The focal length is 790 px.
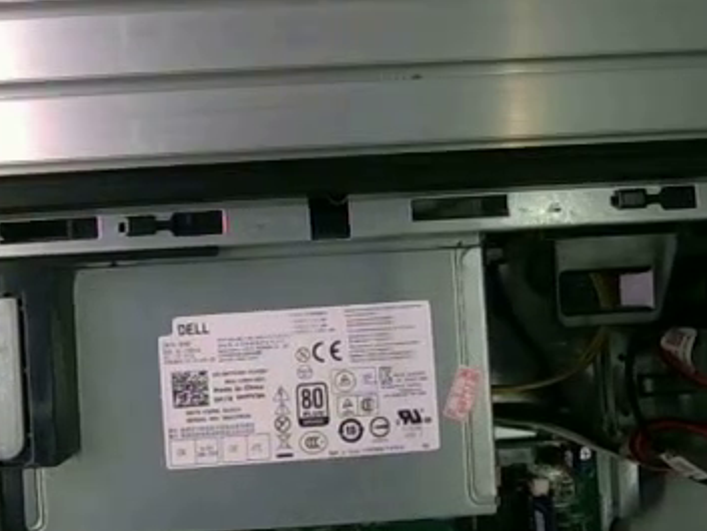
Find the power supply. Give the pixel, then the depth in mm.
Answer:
(275, 395), 221 mm

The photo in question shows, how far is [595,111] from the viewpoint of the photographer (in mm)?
407

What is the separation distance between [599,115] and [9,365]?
1.025ft

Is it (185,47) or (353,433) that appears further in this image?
(185,47)

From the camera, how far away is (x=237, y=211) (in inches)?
8.36

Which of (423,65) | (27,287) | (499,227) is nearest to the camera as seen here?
(27,287)

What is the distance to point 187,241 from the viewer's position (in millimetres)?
210

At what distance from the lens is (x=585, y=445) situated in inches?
14.74

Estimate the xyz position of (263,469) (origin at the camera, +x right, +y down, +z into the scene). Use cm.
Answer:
(-2.5, 5.7, 22.0)

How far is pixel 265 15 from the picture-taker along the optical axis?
15.19 inches

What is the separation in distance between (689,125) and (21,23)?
0.332 meters

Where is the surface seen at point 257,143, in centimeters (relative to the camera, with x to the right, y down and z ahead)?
(-4.7, -5.9, 38.2)

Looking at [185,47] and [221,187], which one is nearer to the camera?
[221,187]

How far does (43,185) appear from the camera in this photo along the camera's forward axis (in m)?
0.204

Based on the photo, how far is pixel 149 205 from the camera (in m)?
0.209

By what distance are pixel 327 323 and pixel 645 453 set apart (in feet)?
0.647

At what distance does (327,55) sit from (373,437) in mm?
224

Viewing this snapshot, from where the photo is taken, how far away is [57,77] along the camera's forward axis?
0.369 meters
